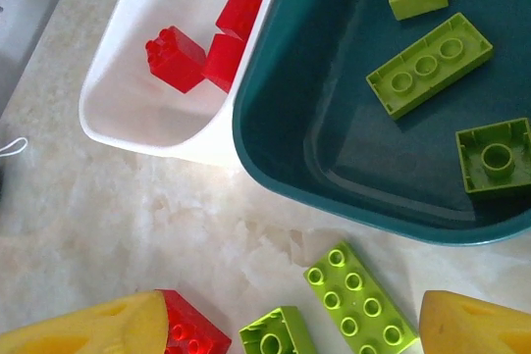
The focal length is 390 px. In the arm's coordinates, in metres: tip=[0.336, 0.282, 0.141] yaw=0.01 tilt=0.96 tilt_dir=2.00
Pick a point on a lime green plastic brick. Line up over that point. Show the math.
Lime green plastic brick: pixel (373, 327)
Going straight down, the gripper lands at: (418, 317)
Gap right in the image ≈ -0.021 m
Gap up in the image ≈ -0.005 m
Image right, in the arm's axes = (cos(yaw), sin(yaw)) = (cos(0.01), sin(0.01)) = (1.000, 0.010)
Image up, in the arm's axes = (-sin(yaw), cos(yaw)) = (-0.010, 1.000)
Move = gap right × image right + gap up × image up = -0.021 × (1.000, 0.010) + (-0.005) × (-0.010, 1.000) = (-0.021, -0.005) m
New position = tip + move = (0.336, 0.282) + (-0.021, -0.005) = (0.315, 0.277) m
Length of the move = √((-0.021)² + (-0.005)²) = 0.022 m
Lined up already (within 0.02 m)? 0.022 ≥ 0.02, so no
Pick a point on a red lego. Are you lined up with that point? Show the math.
Red lego: pixel (177, 58)
Going straight down, the gripper lands at: (418, 317)
Gap right in the image ≈ -0.150 m
Gap up in the image ≈ 0.191 m
Image right, in the arm's axes = (cos(yaw), sin(yaw)) = (cos(0.01), sin(0.01)) = (1.000, 0.010)
Image up, in the arm's axes = (-sin(yaw), cos(yaw)) = (-0.010, 1.000)
Move = gap right × image right + gap up × image up = -0.150 × (1.000, 0.010) + 0.191 × (-0.010, 1.000) = (-0.152, 0.190) m
New position = tip + move = (0.336, 0.282) + (-0.152, 0.190) = (0.184, 0.472) m
Length of the move = √((-0.152)² + 0.190²) = 0.243 m
Lined up (within 0.02 m)? 0.243 ≥ 0.02, so no
